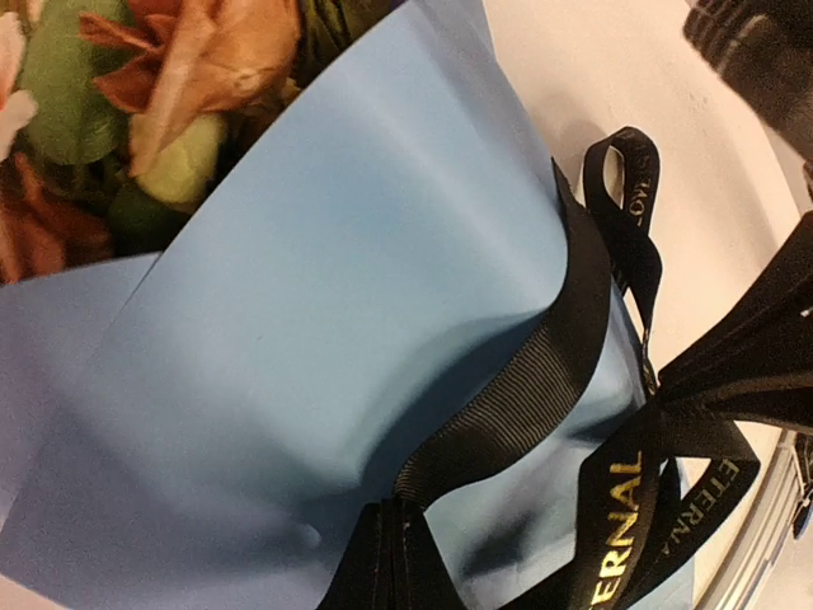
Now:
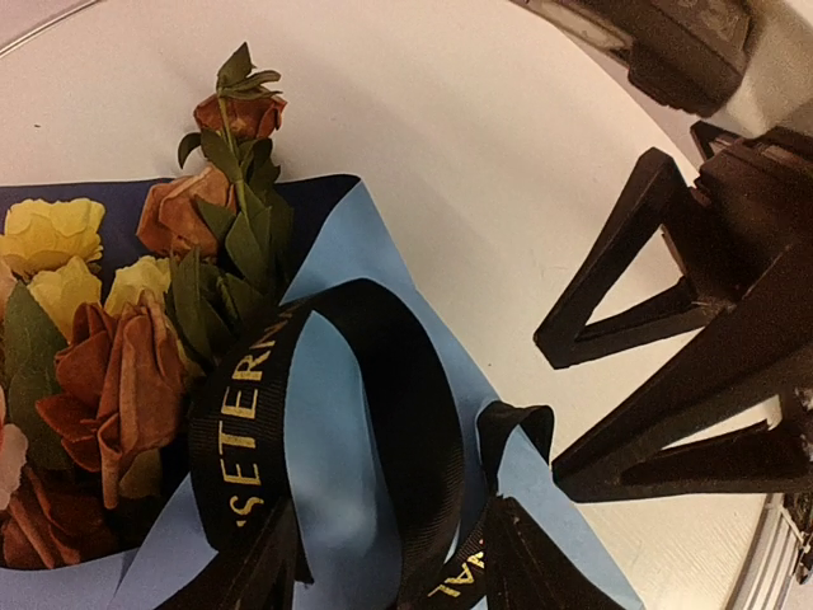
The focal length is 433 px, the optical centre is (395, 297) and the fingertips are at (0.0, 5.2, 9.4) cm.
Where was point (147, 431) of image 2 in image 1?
[243, 49]
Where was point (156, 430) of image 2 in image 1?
[254, 54]
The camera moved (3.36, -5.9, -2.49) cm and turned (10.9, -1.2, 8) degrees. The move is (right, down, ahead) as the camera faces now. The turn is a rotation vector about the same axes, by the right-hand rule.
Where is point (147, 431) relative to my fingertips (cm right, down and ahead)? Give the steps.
In image 1: (243, 49)
Lens distortion: too large to triangulate
Estimated depth ~ 9.3 cm
Right of the camera ~ -6.2 cm
Down from the camera ~ 3.4 cm
Offset = (right, down, depth) - fingertips = (-6.2, 3.4, 9.3) - (0.0, 5.2, 9.4) = (-6.2, -1.8, -0.1) cm
Is that point where the fingertips would close? no
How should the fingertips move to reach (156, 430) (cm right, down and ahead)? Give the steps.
In image 1: (254, 54)
Lens distortion: too large to triangulate
Estimated depth ~ 9.5 cm
Right of the camera ~ -6.1 cm
Down from the camera ~ 3.4 cm
Offset = (right, down, depth) - fingertips = (-6.1, 3.4, 9.5) - (0.0, 5.2, 9.4) = (-6.1, -1.8, 0.1) cm
Is that point where the fingertips would close? no
